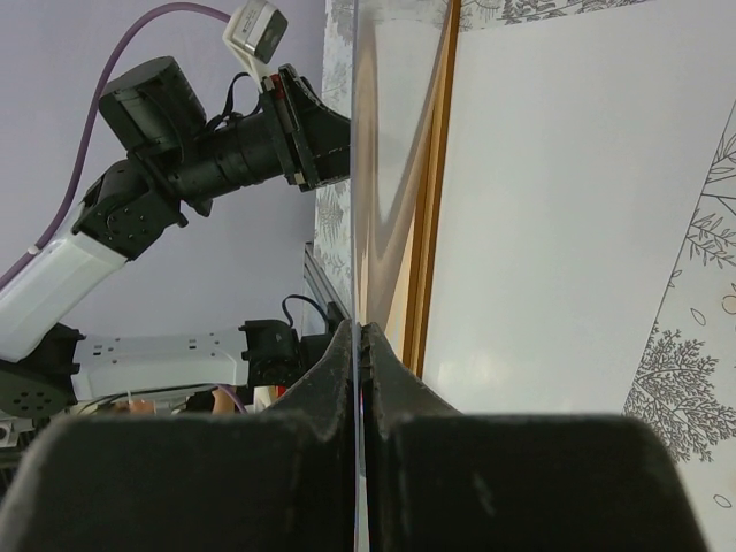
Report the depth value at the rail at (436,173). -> Approx. 0.38 m.
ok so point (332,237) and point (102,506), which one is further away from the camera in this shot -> Point (332,237).
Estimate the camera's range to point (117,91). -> Approx. 0.34 m.
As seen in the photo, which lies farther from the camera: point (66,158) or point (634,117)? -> Point (66,158).
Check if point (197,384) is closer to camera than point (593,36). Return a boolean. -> False
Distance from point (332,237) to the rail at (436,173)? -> Approx. 0.35 m.
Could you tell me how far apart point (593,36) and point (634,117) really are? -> Approx. 0.05 m.
